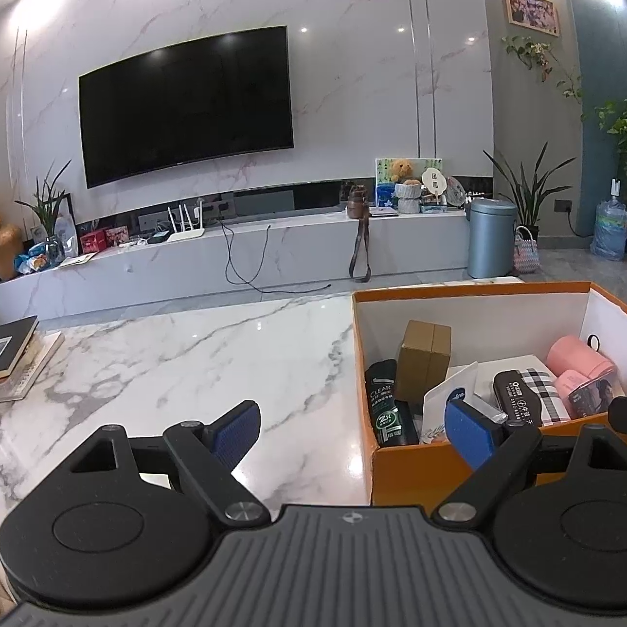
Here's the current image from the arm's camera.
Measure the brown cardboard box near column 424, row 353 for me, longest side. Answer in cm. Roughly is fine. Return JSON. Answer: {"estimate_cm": 8}
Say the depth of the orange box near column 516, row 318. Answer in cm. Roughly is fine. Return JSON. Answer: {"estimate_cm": 38}
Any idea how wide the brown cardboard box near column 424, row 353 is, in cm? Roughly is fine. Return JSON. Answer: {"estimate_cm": 4}
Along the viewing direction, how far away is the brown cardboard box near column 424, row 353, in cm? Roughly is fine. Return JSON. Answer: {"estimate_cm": 30}
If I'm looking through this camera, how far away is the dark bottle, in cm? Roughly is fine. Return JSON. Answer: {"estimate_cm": 31}
